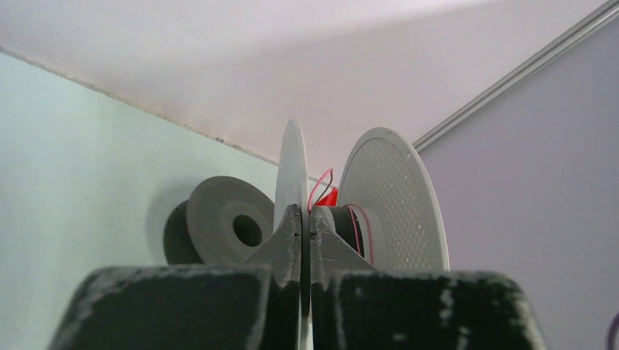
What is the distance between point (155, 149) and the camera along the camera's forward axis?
525 mm

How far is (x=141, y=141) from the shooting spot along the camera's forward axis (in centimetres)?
51.2

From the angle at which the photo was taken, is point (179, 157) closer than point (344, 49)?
Yes

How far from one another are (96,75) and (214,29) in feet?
0.682

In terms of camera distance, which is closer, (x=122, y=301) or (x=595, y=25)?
(x=122, y=301)

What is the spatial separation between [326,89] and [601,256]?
66.6cm

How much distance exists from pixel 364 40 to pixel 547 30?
1.607 feet

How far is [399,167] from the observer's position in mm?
179

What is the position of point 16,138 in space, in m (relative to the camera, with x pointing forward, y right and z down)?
(0.373, -0.354, -0.044)

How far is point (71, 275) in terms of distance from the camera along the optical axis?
331 mm

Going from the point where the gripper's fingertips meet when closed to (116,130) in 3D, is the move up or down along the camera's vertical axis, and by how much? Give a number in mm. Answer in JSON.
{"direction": "up", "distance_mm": 89}

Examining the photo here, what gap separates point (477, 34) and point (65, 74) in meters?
0.803

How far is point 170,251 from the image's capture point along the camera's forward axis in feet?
1.405

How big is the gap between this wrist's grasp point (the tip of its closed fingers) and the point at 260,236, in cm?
35.9

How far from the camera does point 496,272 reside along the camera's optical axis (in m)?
0.748

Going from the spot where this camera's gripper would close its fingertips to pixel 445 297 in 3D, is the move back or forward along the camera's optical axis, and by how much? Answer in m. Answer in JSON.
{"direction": "back", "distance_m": 0.116}

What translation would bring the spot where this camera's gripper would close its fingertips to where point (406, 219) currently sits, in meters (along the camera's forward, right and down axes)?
(0.018, 0.052, 0.005)

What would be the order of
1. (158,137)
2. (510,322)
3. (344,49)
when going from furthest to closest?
(344,49), (158,137), (510,322)

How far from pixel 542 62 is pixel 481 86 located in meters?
0.148

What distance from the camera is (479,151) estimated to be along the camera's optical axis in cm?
85.5

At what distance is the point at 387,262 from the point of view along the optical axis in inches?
6.87

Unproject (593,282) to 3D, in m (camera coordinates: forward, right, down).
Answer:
(0.635, 0.574, 0.219)

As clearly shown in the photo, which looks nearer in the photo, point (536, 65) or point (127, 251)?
point (127, 251)

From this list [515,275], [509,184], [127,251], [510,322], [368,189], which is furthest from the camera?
[509,184]

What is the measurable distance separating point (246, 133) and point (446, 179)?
0.571 m

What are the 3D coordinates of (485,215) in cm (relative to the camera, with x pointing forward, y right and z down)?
(80.0, 44.4, 10.3)

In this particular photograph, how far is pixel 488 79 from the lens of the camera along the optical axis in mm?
825
